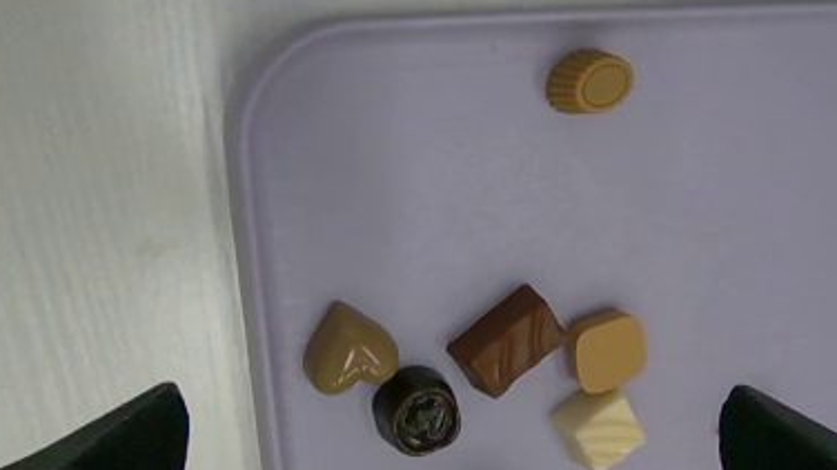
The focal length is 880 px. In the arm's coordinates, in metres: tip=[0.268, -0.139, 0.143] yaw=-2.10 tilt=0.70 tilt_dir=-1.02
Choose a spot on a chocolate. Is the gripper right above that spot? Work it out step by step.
Chocolate: at (517, 330)
Going straight down, the gripper lands at: (297, 257)
Offset right in the picture ≈ 0.067 m
Offset up in the picture ≈ -0.028 m
Picture right, in the arm's axes = (cos(yaw), sin(yaw)) = (cos(-2.10), sin(-2.10)) = (-0.505, -0.863)
Picture up, in the arm's axes = (-sin(yaw), cos(yaw)) = (0.863, -0.505)
Move = offset right · picture right + offset up · picture up = 0.067 · (-0.505, -0.863) + (-0.028) · (0.863, -0.505) = (-0.058, -0.044) m
Target = tip + move = (0.268, -0.139) + (-0.058, -0.044) = (0.210, -0.183) m
Distance to move = √((-0.058)² + (-0.044)²) = 0.073 m
Lined up (within 0.02 m)? 0.073 ≥ 0.02, so no
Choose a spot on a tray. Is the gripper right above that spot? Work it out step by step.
Tray: at (789, 197)
Going straight down, the gripper lands at: (297, 257)
Offset right in the picture ≈ 0.185 m
Offset up in the picture ≈ 0.007 m
Picture right, in the arm's axes = (cos(yaw), sin(yaw)) = (cos(-2.10), sin(-2.10)) = (-0.505, -0.863)
Picture up, in the arm's axes = (-sin(yaw), cos(yaw)) = (0.863, -0.505)
Move = offset right · picture right + offset up · picture up = 0.185 · (-0.505, -0.863) + 0.007 · (0.863, -0.505) = (-0.087, -0.163) m
Target = tip + move = (0.268, -0.139) + (-0.087, -0.163) = (0.181, -0.302) m
Distance to move = √((-0.087)² + (-0.163)²) = 0.185 m
Lined up (within 0.02 m)? 0.185 ≥ 0.02, so no
